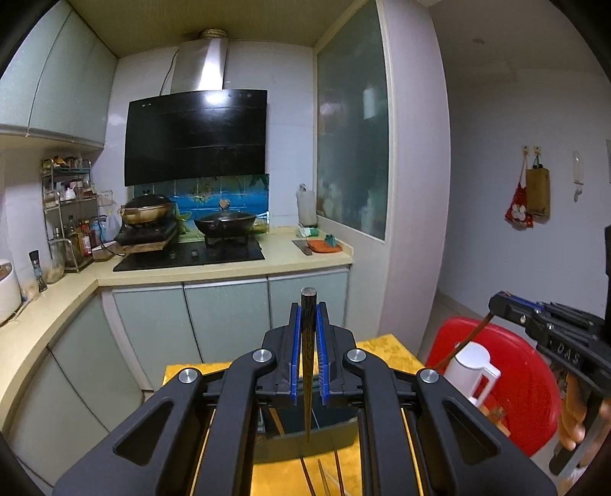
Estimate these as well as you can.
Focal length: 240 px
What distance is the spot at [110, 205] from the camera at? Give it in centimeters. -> 110.3 centimeters.
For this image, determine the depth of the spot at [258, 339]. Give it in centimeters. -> 106.0 centimeters.
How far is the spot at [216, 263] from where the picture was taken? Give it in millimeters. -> 970 millimeters.
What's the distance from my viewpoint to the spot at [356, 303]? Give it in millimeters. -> 1072 millimeters.
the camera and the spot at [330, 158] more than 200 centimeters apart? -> No.
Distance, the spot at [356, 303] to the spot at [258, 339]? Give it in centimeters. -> 49.7 centimeters.
